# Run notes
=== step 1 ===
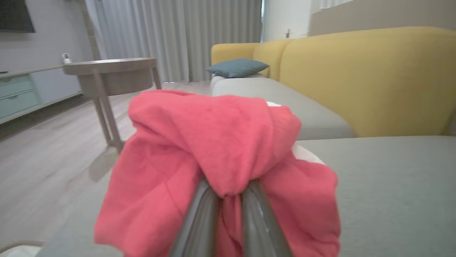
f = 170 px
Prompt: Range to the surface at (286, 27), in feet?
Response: around 7.1 feet

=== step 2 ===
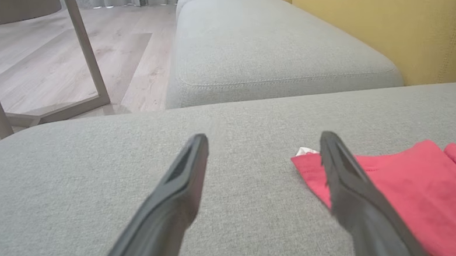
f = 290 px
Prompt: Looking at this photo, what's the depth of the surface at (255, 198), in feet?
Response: around 0.8 feet

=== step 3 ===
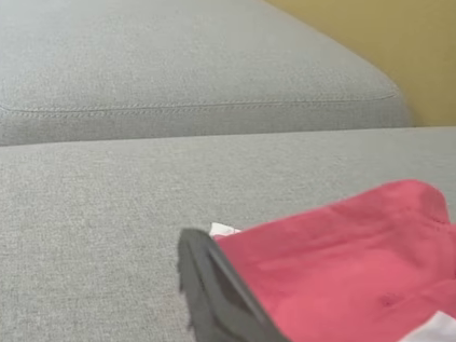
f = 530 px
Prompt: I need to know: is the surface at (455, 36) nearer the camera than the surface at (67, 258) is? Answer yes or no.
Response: no

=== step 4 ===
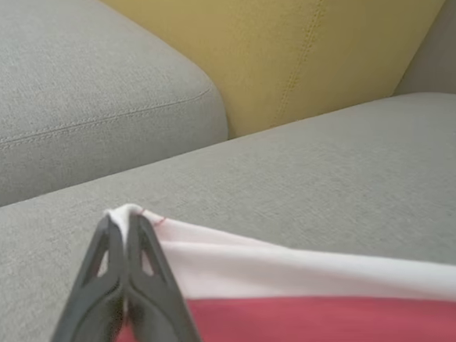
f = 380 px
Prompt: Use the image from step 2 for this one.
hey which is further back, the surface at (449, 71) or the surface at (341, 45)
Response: the surface at (341, 45)

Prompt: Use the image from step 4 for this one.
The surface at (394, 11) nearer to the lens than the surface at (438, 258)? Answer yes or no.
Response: no

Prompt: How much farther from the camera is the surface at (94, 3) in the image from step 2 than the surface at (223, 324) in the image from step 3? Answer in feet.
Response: 11.0 feet

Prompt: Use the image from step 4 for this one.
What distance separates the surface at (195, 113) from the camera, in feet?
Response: around 1.7 feet

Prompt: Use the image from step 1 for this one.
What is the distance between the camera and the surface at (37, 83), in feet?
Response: around 5.3 feet

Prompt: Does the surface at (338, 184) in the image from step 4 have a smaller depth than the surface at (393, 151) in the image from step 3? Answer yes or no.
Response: yes

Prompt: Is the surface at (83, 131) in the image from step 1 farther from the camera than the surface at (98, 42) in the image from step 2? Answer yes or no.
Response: no

